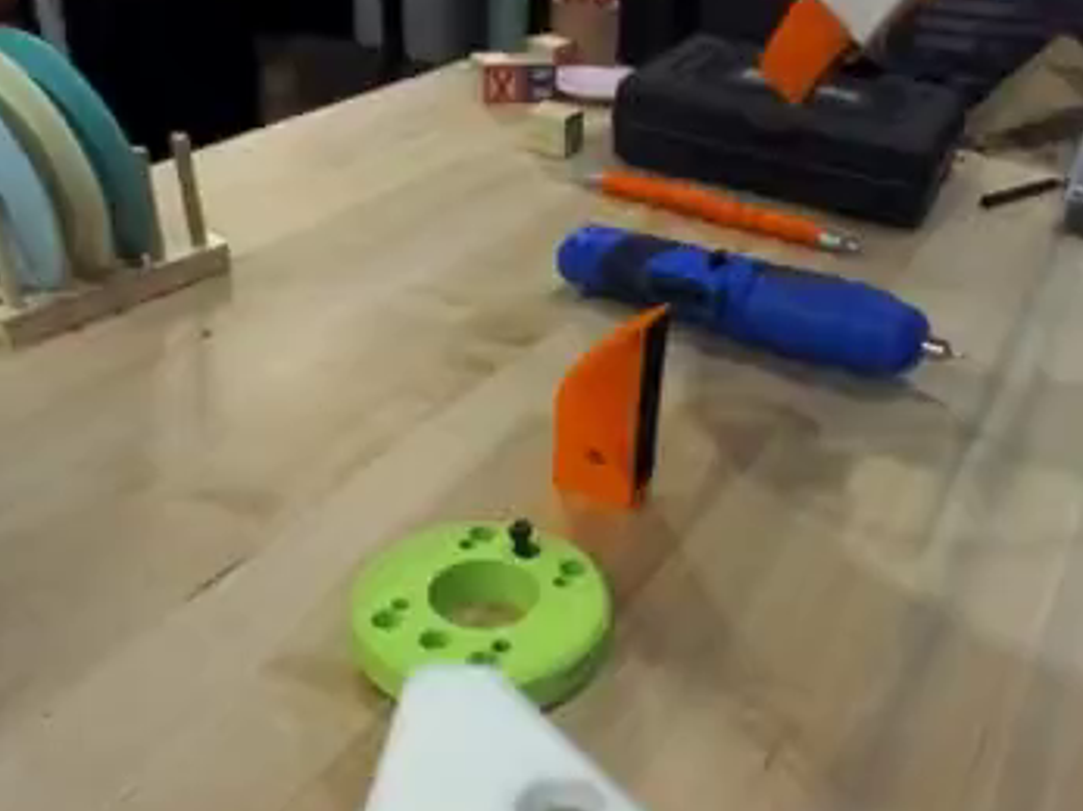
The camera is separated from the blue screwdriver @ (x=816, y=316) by 22.9 inches.
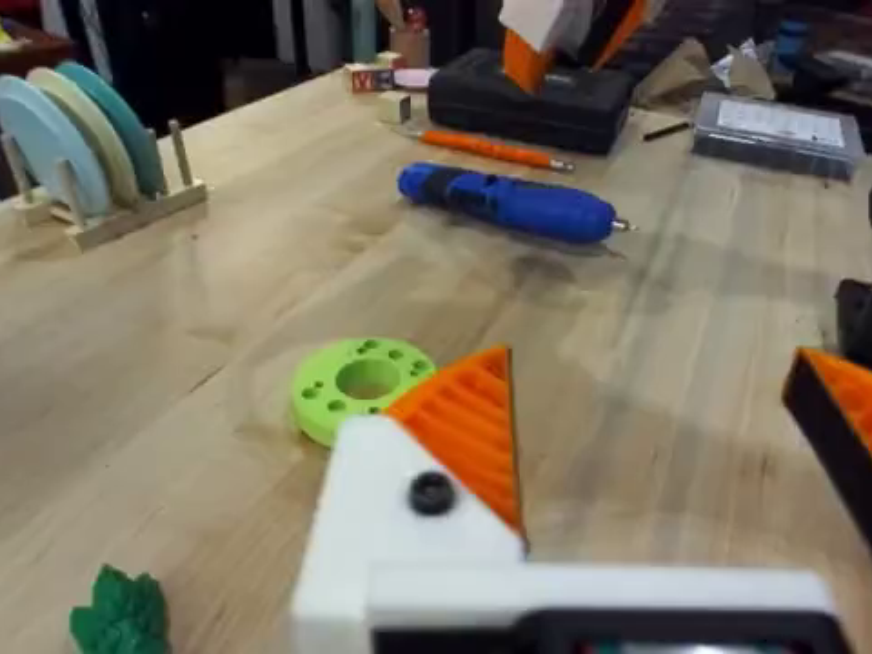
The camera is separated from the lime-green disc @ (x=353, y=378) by 16.2 inches.
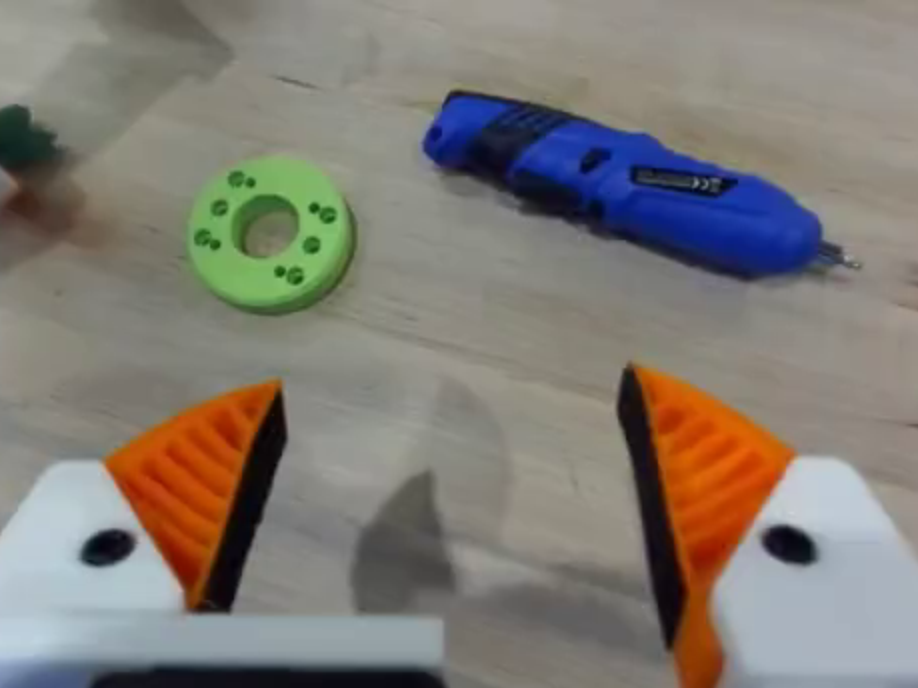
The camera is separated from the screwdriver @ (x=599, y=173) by 14.6 inches.
